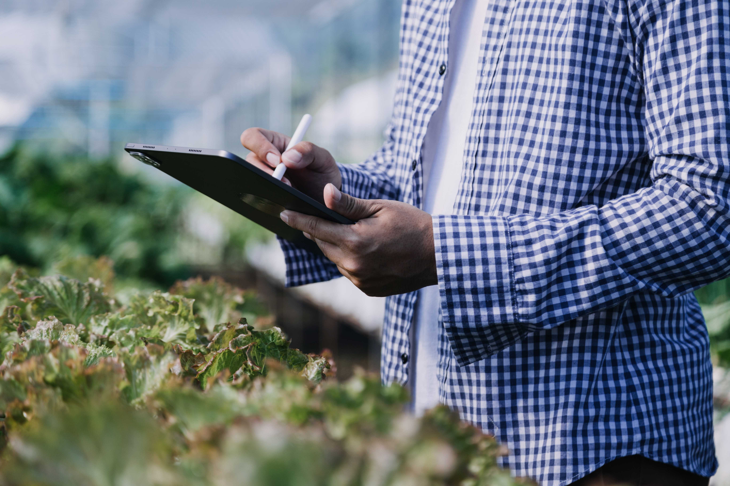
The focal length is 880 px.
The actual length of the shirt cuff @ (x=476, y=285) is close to 13.6 cm.
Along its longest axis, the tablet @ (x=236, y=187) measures 22.9 cm.
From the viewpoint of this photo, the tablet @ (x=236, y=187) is 86.9 cm away.
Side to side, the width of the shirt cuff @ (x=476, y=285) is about 7.1 cm.
